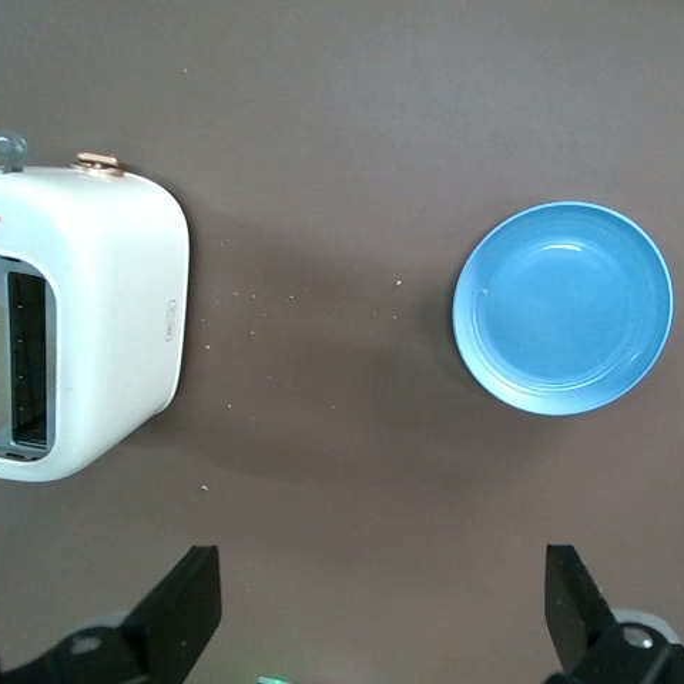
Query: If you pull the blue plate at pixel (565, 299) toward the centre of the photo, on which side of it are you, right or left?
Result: left
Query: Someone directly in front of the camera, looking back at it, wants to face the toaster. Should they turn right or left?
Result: right
